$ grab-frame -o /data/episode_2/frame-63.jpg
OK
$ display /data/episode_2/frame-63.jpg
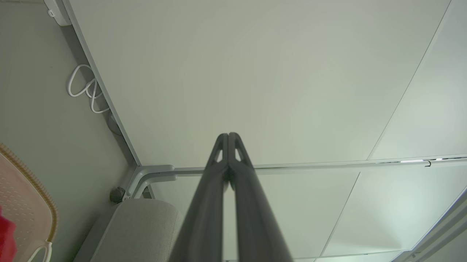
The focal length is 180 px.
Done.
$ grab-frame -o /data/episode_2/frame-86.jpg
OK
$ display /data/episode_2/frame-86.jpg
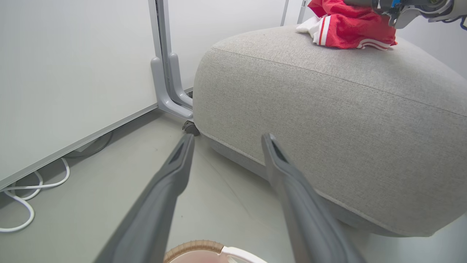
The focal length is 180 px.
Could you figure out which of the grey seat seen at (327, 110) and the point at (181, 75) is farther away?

the point at (181, 75)

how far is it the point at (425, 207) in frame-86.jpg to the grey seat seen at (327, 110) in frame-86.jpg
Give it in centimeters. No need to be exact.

21 cm

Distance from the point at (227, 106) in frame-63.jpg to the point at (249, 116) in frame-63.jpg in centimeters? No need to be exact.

10 cm

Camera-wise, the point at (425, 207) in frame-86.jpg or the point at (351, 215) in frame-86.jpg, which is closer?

the point at (425, 207) in frame-86.jpg

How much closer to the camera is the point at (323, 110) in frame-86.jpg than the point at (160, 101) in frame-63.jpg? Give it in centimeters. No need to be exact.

42 cm

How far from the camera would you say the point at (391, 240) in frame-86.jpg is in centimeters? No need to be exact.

39 cm

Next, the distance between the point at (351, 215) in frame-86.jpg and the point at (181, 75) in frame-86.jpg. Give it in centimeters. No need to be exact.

72 cm

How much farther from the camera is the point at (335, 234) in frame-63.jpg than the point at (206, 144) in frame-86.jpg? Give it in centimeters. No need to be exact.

68 cm

